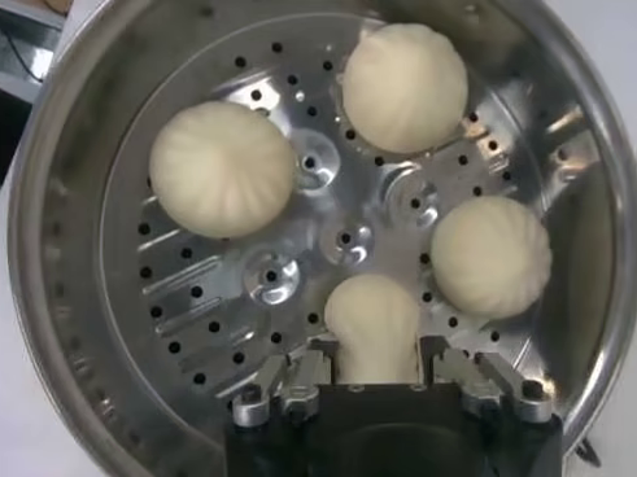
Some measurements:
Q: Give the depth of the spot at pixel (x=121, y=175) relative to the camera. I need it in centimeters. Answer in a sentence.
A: The range from the camera to the spot at pixel (x=121, y=175) is 24.8 cm.
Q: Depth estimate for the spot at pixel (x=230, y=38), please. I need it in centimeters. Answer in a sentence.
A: The distance from the camera to the spot at pixel (x=230, y=38) is 25.5 cm.
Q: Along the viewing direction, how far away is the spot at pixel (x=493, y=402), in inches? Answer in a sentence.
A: From the lens, the spot at pixel (x=493, y=402) is about 5.5 in away.
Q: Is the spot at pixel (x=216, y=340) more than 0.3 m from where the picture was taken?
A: No.
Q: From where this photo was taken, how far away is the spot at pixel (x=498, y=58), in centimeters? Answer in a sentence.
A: Along the camera's viewing axis, the spot at pixel (x=498, y=58) is 24.2 cm out.
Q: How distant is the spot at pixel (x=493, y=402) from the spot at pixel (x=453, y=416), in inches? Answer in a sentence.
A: The estimated distance from the spot at pixel (x=493, y=402) to the spot at pixel (x=453, y=416) is 0.6 in.
